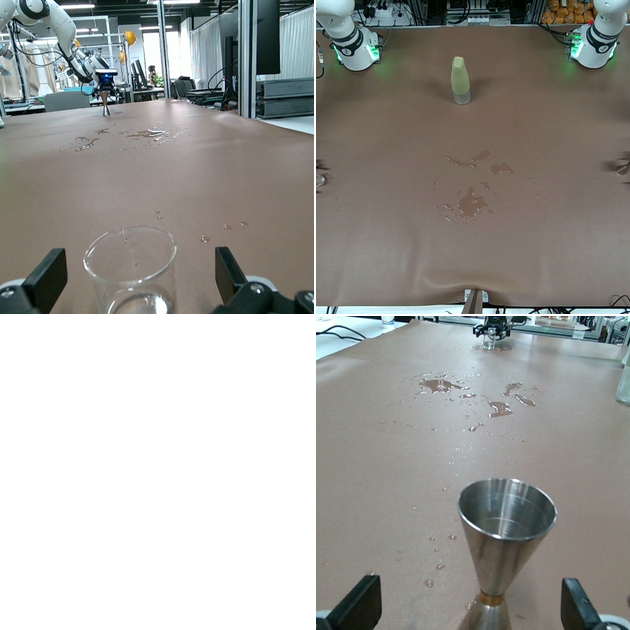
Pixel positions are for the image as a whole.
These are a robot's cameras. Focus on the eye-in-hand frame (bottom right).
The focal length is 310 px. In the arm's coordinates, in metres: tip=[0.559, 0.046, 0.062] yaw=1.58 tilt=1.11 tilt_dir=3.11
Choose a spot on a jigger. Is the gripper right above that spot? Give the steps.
Jigger: pixel (504, 585)
Going straight down, the gripper lands at: (471, 593)
Offset right in the picture ~ 0.017 m
Offset up in the picture ~ -0.001 m
Picture right, in the arm's axes = (cos(yaw), sin(yaw)) = (cos(1.58), sin(1.58)) = (-0.009, 1.000)
Picture up, in the arm's axes = (-sin(yaw), cos(yaw)) = (-1.000, -0.009)
Move = offset right * picture right + offset up * picture up = 0.017 * (-0.009, 1.000) + (-0.001) * (-1.000, -0.009) = (0.001, 0.017) m
Goal = tip + move = (0.559, 0.046) + (0.001, 0.017) = (0.560, 0.063) m
Length of the move = sqrt(0.001**2 + 0.017**2) = 0.017 m
Lined up (within 0.02 m)? 0.017 < 0.02, so yes
